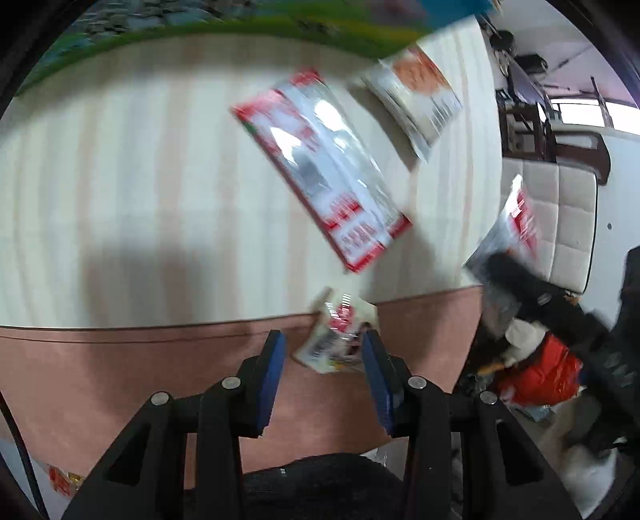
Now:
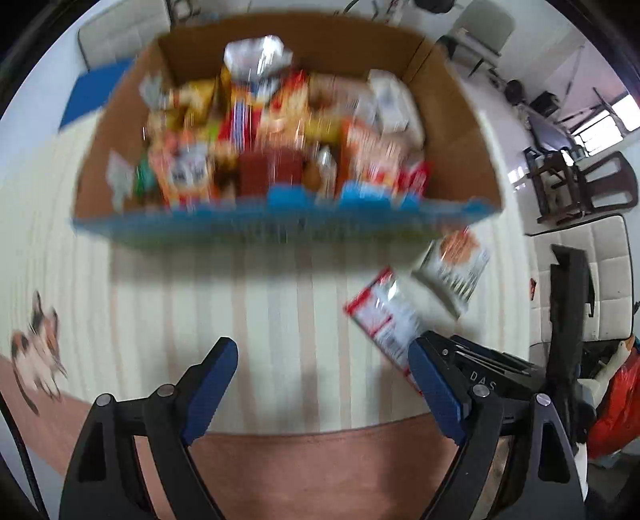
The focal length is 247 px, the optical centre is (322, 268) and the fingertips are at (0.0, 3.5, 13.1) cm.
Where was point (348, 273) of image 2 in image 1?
[250, 71]
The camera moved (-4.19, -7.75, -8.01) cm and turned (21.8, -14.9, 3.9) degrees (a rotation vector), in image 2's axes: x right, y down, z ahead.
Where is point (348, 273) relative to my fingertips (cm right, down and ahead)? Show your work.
In image 1: (250, 71)
Lens distortion: too large to triangulate
Depth by eye ≈ 23.8 cm
Right of the camera = (x − centre x) × depth ÷ focal length = (348 − 322) × 23.8 ÷ 247 = 2.5 cm
Down from the camera = (y − centre y) × depth ÷ focal length = (273 − 268) × 23.8 ÷ 247 = 0.5 cm
Offset = (right, down, depth) − fingertips = (2.5, 0.5, 23.8) − (0.0, 3.5, 13.1) = (2.5, -3.0, 10.7) cm
Between the fingers? no
